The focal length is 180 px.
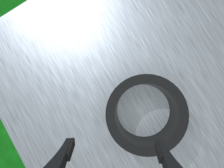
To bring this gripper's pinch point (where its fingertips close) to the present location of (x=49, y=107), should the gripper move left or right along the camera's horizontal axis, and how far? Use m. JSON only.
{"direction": "left", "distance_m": 0.098}

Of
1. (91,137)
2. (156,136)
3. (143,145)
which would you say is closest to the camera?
(143,145)

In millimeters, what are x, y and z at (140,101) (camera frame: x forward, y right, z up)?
(267, 41, -26)

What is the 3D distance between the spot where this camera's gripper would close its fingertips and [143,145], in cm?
8.2

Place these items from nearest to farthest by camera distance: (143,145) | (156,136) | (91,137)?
1. (143,145)
2. (156,136)
3. (91,137)

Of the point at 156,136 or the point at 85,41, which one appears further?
the point at 85,41

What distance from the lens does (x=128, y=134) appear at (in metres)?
0.247

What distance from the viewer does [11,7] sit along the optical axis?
3.841 ft

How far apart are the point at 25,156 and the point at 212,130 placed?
280mm

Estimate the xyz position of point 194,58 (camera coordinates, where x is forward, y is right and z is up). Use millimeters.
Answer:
(263, 119, 36)

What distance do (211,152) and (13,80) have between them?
1.026ft

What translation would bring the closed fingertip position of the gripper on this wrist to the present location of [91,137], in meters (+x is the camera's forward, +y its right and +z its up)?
(0.116, -0.034, -0.029)

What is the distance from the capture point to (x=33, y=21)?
0.937 ft

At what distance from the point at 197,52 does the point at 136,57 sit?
8.7cm

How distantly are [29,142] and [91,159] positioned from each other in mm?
98

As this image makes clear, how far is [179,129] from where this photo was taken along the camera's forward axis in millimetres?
215

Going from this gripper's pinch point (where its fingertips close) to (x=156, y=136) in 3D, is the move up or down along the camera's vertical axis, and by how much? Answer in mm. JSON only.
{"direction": "down", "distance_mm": 22}

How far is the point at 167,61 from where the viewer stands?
266 mm

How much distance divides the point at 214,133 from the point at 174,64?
11.3 cm

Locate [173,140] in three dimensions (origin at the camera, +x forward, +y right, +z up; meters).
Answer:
(0.215, 0.072, -0.066)

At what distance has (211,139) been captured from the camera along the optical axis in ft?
0.844

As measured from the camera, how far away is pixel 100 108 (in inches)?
10.72

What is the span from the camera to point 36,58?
0.283m

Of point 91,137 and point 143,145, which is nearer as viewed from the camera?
point 143,145

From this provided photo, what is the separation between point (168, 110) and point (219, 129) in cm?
7.5

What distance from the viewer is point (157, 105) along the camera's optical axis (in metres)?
0.265
